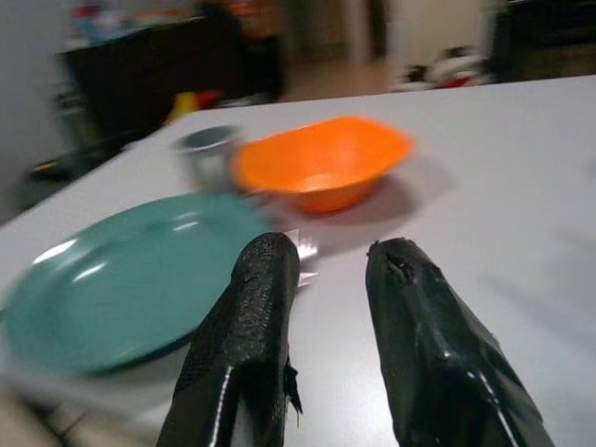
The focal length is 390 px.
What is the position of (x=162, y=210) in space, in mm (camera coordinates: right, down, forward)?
(-147, -14, 419)

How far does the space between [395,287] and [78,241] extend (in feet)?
1.32

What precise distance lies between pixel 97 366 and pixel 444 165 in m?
0.41

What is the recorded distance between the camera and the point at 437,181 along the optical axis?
43.8cm

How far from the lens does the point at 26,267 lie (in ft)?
1.42

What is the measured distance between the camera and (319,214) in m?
0.42

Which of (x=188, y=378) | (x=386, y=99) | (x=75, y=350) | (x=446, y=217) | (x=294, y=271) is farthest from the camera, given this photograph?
(x=386, y=99)

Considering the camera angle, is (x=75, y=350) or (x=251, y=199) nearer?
(x=75, y=350)

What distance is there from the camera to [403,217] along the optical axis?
391 mm

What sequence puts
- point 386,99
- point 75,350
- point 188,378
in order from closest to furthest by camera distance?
point 188,378 < point 75,350 < point 386,99

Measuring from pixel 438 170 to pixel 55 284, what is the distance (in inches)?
16.57

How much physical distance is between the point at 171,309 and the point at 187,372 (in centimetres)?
27.1

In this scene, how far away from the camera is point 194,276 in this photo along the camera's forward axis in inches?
13.62

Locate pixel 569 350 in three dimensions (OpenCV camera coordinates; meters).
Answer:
(0.168, 0.079, 0.237)

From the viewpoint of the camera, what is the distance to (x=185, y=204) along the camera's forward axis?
0.42 metres

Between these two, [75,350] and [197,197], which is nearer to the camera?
[75,350]

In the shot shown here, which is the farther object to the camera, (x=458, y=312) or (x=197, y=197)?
(x=197, y=197)

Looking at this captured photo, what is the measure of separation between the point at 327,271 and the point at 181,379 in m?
0.28

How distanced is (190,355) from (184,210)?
0.37 meters

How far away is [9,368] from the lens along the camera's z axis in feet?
0.99

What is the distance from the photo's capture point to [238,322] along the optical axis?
0.06 m

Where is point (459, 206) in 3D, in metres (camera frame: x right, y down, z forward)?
(0.165, -0.017, 0.392)

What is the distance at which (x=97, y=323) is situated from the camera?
1.040 feet
